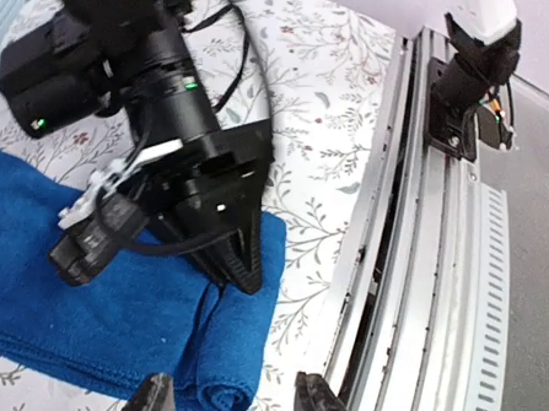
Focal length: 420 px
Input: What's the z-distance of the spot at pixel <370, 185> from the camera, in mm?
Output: 387 mm.
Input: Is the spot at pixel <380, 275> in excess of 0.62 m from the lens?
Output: No.
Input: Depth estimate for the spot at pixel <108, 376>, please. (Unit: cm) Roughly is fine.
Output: 23 cm.
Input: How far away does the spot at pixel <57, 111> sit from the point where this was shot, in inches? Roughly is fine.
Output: 9 in.
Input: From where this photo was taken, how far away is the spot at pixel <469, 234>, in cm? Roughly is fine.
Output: 38 cm.
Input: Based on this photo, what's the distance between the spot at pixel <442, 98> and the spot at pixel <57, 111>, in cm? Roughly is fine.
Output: 43 cm.
